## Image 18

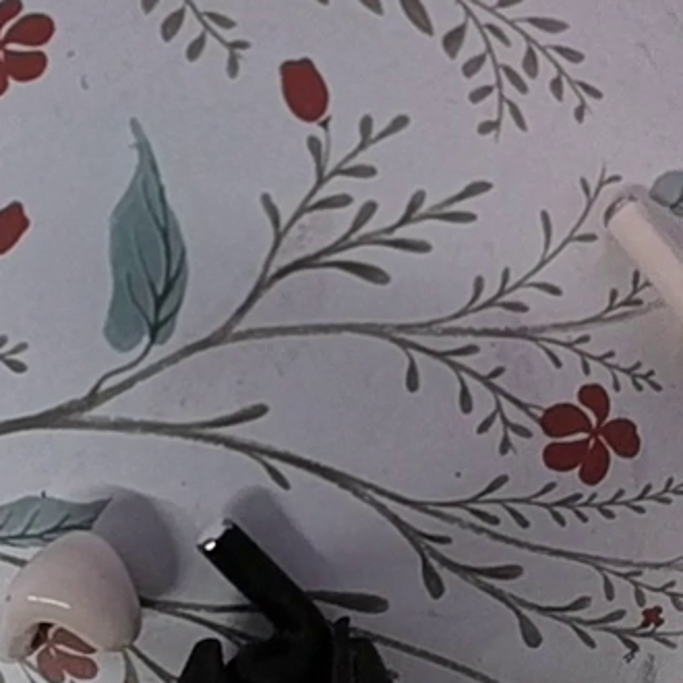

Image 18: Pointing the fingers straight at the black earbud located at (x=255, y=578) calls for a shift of 0.4 centimetres to the left and 1.2 centimetres up.
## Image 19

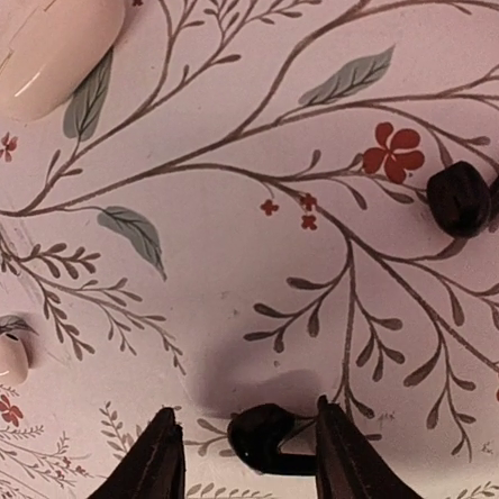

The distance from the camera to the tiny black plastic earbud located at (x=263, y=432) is 9.6 centimetres.
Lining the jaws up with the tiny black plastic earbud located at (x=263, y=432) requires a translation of 0.4 centimetres to the right and 0.5 centimetres down.
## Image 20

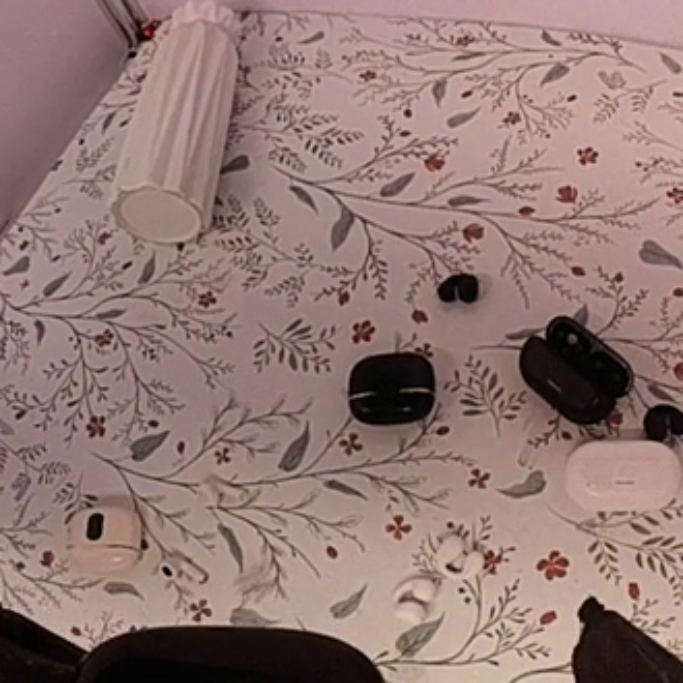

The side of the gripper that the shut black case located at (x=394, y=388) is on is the right.
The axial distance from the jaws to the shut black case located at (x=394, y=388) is 29.2 centimetres.
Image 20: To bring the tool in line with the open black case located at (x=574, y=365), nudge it right.
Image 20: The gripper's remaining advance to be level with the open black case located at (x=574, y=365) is 27.0 centimetres.
